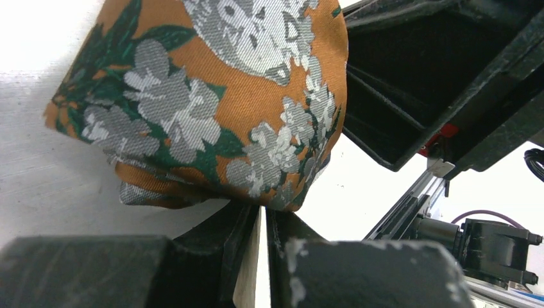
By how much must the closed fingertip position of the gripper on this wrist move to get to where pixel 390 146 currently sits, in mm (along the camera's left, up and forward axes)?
(-56, 22, -31)

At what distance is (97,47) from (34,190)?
0.170 feet

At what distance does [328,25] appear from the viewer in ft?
0.263

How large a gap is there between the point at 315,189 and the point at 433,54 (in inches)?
5.21

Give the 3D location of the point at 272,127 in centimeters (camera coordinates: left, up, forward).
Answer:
(-0.1, 0.8, 7.1)

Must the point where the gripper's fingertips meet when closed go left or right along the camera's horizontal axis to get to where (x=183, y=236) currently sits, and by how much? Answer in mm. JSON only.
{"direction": "left", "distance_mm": 20}

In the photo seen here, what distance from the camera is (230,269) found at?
0.231 ft

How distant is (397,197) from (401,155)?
295 mm

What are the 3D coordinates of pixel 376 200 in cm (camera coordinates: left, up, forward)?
(-12.2, -4.9, 31.7)

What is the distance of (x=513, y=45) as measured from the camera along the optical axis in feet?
0.250

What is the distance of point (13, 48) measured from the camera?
0.247 feet

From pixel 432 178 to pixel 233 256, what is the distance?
0.581 meters

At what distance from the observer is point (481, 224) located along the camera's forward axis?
0.377m

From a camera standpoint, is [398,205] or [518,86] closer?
[518,86]

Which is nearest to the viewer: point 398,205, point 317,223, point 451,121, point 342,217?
point 451,121

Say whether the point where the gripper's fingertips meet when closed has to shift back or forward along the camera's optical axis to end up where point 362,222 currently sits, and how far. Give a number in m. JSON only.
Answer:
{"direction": "forward", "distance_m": 0.141}

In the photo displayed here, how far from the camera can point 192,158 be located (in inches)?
2.46

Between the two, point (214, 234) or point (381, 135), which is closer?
point (214, 234)

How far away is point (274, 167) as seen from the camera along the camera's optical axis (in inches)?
2.92

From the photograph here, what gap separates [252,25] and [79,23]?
0.198 ft

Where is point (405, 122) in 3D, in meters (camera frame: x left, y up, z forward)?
(-0.055, 0.014, 0.112)

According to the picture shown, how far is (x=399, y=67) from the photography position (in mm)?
103

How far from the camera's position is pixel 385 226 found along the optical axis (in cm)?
35.1

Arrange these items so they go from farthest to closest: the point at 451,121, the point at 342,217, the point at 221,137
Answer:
the point at 342,217 → the point at 451,121 → the point at 221,137

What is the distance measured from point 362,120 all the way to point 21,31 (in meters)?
0.121

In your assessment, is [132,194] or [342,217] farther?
[342,217]

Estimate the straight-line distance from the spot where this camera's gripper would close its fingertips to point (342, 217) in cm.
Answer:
12.8
